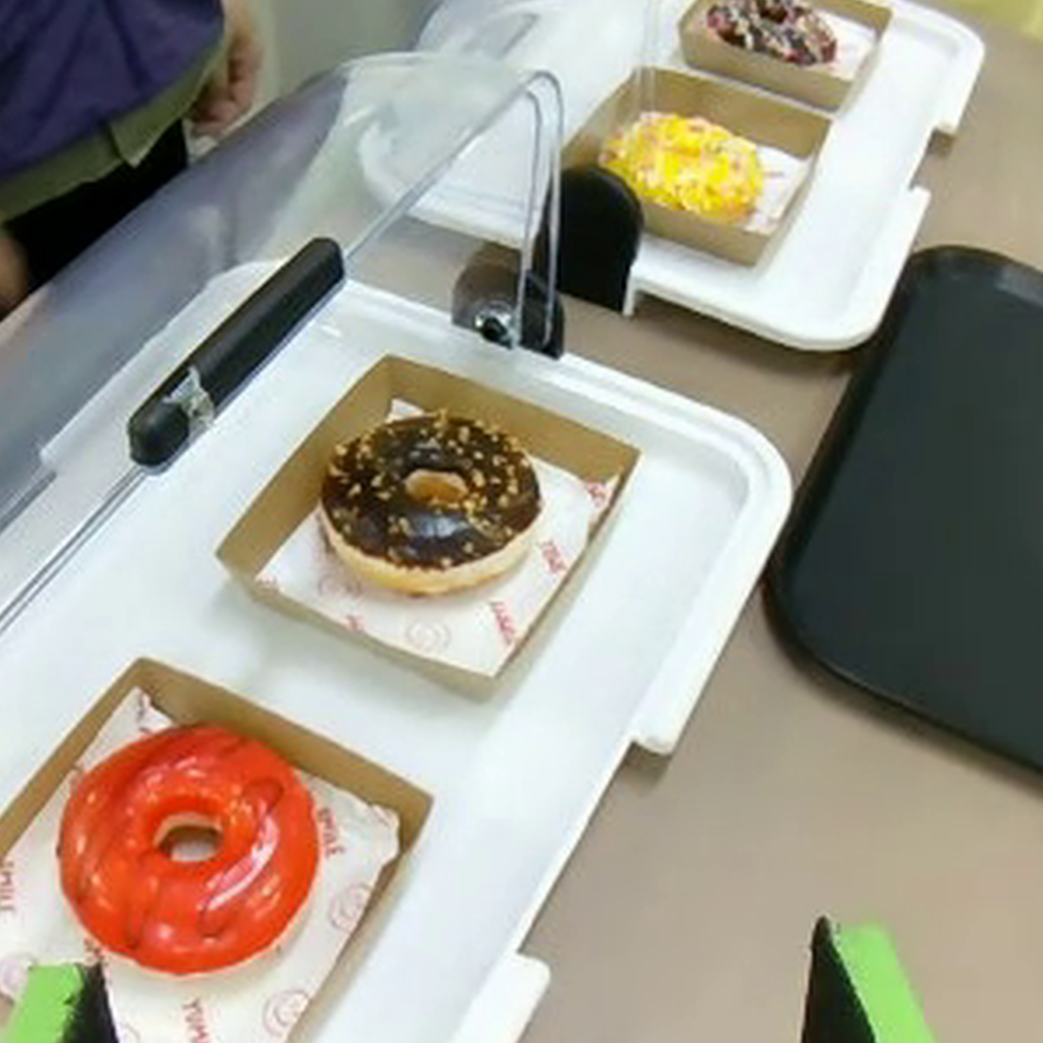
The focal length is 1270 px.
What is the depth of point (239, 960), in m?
0.409
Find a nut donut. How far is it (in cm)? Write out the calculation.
Location: (428, 502)
Edge pixels: (323, 504), (540, 504)
Apparent size = 540 - 323 = 217 px
Actual size ~ 9.2 cm
Distance from the camera = focal length * actual size / apparent size = 1270 * 9.2 / 217 = 53.8 cm
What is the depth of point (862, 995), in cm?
11.8
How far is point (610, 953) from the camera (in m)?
0.438
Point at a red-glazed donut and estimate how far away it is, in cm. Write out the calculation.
Location: (159, 908)
Edge pixels: (60, 869), (316, 833)
Apparent size = sqrt((316 - 60)**2 + (869 - 833)**2) = 259 px
Actual size ~ 8.9 cm
Distance from the camera = focal length * actual size / apparent size = 1270 * 8.9 / 259 = 43.6 cm
